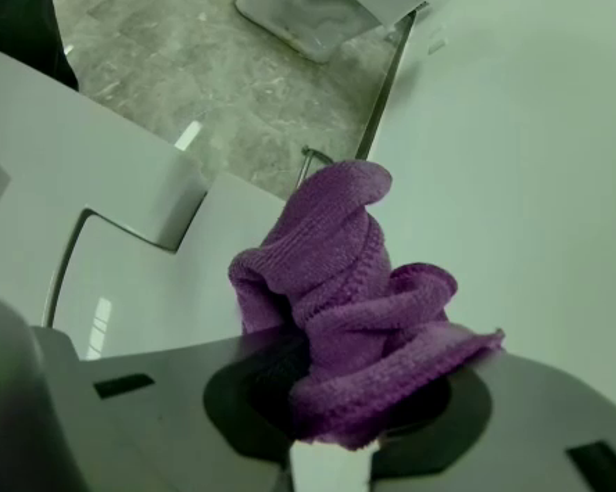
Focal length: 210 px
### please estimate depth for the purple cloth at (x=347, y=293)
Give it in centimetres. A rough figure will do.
8

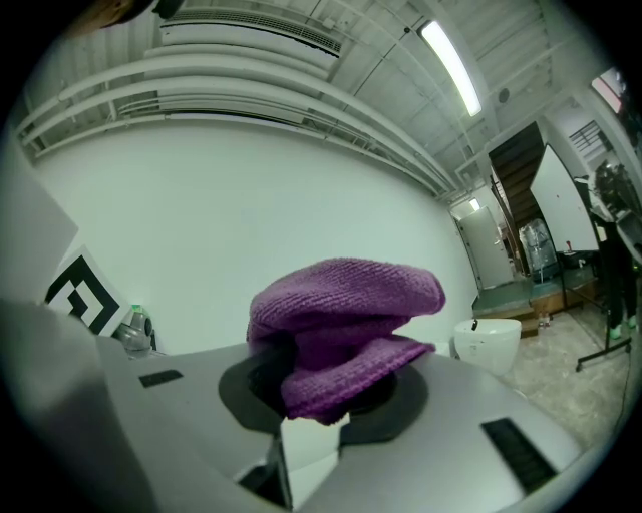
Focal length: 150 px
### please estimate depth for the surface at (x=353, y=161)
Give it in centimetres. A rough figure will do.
153

